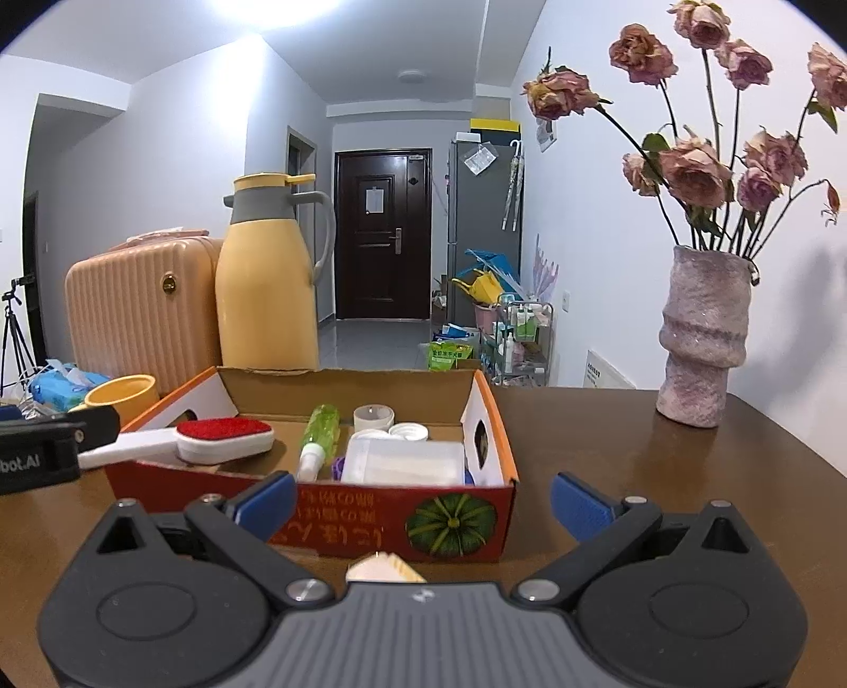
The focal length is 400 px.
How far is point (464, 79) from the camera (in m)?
3.076
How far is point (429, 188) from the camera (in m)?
4.226
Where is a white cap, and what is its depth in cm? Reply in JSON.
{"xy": [313, 454], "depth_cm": 35.0}
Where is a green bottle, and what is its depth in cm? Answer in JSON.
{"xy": [322, 431], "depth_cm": 38.8}
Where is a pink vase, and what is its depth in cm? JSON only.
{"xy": [707, 311], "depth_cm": 39.9}
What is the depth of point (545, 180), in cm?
201.6
